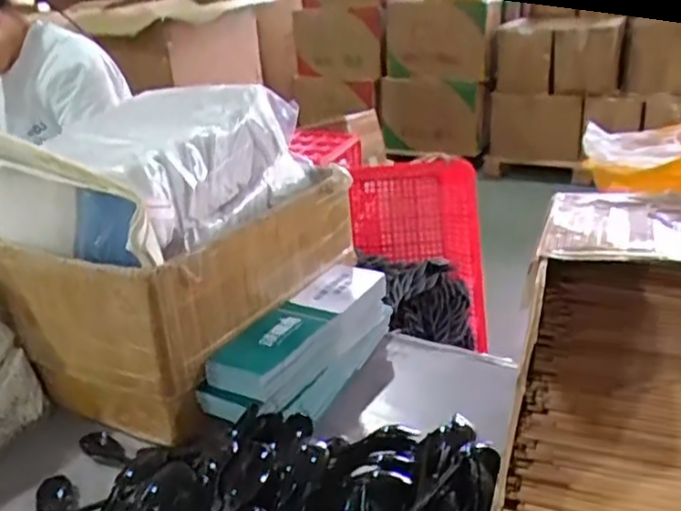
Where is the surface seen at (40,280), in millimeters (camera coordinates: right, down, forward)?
(-321, 27, 730)

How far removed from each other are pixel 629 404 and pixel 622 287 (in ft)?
0.459

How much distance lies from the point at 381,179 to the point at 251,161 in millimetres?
1119

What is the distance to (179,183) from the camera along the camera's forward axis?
2.446ft

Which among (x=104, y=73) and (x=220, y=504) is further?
(x=104, y=73)

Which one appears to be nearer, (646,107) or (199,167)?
(199,167)

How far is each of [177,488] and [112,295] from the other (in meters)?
0.200

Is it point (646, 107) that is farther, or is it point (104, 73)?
point (646, 107)

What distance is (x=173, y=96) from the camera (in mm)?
907

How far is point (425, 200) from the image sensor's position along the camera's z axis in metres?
1.901

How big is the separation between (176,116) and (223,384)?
1.212ft

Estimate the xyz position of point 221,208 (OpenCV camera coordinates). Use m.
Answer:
(-0.145, -0.057, 0.820)

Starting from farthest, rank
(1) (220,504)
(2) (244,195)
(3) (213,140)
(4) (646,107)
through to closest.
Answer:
(4) (646,107) → (2) (244,195) → (3) (213,140) → (1) (220,504)

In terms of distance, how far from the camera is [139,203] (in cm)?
67.3

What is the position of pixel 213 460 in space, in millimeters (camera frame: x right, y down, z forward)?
(-119, 194, 635)

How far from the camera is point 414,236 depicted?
2.005 m

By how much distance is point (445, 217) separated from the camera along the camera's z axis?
186.1 cm

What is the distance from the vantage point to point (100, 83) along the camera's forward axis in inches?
52.10

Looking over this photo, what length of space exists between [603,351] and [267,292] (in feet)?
1.317

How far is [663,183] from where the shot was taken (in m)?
0.832

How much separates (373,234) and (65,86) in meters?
1.039

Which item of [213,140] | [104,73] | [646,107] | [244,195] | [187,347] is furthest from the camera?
[646,107]

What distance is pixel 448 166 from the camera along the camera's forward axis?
1.743m
